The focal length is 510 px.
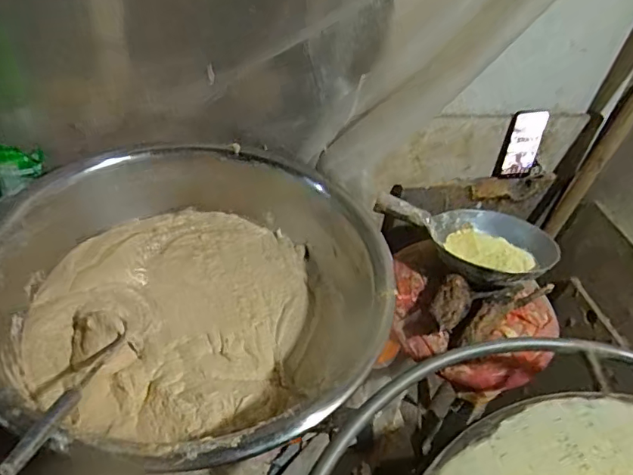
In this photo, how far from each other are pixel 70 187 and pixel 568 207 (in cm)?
103.7

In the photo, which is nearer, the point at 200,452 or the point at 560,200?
the point at 200,452

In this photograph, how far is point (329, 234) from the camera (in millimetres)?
954

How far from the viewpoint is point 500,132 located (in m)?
1.09

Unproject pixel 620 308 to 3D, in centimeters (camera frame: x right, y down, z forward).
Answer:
(65.6, 15.3, 109.7)

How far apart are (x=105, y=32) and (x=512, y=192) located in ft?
2.95

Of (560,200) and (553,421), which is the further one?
(560,200)

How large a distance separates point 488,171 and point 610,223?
1.015 feet

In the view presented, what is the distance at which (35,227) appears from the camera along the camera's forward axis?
805 millimetres

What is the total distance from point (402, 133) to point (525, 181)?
0.42 metres

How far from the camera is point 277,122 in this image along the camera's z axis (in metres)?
0.94

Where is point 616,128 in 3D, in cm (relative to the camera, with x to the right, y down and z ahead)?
(62.8, -22.9, 106.3)

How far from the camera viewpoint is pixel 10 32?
842 mm

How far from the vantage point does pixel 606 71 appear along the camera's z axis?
42.29 inches

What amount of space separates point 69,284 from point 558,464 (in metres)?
0.74

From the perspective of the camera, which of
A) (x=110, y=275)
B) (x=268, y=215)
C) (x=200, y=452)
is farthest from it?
(x=268, y=215)

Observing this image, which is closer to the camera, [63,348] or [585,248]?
[63,348]

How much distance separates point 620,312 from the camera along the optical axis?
43.01 inches

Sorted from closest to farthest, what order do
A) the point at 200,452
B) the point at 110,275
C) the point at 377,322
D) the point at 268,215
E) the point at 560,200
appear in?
the point at 200,452, the point at 377,322, the point at 110,275, the point at 268,215, the point at 560,200

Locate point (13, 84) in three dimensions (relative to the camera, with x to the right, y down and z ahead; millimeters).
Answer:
(-523, -265, 877)

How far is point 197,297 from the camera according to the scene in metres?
0.85

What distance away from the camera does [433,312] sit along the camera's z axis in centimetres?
81.2

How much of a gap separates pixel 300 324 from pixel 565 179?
0.75m
